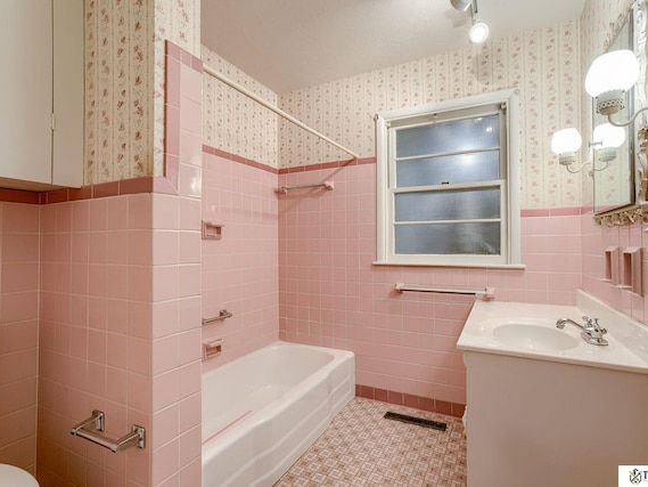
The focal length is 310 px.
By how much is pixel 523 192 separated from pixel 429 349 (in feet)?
4.00

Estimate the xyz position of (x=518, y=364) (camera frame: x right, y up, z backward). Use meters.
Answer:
(0.73, -0.45, -1.13)

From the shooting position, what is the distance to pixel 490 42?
2001mm

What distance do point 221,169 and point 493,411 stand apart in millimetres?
2090

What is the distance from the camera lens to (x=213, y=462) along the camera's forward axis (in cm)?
124

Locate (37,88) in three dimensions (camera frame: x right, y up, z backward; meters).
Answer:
(-1.01, 0.55, -1.13)

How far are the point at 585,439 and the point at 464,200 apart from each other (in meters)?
1.51

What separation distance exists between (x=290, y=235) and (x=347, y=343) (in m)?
1.01

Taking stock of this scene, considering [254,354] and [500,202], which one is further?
[254,354]

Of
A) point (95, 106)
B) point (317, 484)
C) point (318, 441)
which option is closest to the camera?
point (95, 106)

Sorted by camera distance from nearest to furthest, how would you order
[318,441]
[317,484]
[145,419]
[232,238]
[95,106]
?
[145,419] → [95,106] → [317,484] → [318,441] → [232,238]

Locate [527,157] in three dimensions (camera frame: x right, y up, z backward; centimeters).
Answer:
(130, 54, -191)

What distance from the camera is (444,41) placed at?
2.00m

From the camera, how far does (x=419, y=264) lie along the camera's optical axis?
2196 millimetres

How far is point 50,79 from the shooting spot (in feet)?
3.83

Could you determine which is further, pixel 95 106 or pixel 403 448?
pixel 403 448

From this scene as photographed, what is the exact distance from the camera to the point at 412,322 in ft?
7.27

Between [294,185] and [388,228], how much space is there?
89 centimetres

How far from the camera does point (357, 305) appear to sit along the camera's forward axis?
2405 millimetres

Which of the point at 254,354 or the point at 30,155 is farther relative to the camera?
the point at 254,354

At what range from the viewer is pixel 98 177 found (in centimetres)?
120

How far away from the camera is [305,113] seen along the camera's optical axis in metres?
2.65

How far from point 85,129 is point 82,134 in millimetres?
22
